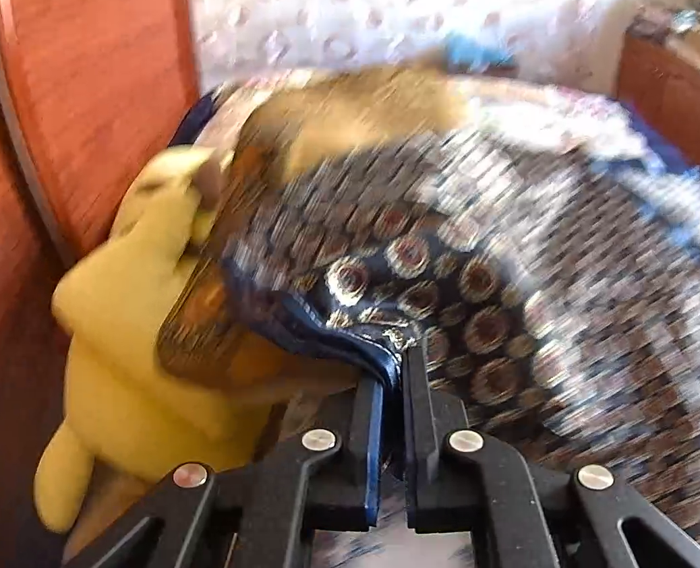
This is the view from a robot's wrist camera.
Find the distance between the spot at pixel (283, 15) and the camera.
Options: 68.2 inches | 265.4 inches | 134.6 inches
68.2 inches

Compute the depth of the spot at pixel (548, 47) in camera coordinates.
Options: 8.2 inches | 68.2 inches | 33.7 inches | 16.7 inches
68.2 inches

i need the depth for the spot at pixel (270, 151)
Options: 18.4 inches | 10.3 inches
10.3 inches

